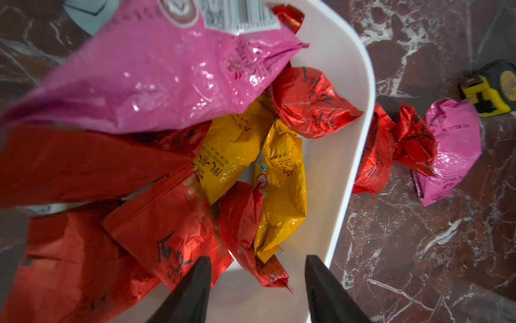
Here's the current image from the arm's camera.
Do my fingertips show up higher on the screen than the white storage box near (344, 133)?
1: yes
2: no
2
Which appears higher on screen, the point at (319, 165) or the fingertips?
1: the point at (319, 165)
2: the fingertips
1
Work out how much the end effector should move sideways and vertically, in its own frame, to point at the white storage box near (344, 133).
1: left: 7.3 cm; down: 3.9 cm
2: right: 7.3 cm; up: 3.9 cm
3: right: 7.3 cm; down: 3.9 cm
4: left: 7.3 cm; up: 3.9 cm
2
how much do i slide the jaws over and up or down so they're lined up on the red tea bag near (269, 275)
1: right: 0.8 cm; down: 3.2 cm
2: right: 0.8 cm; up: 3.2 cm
1
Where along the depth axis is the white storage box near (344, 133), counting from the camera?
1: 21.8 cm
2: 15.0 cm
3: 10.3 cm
2
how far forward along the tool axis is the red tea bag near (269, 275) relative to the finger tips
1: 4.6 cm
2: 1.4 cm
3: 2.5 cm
2
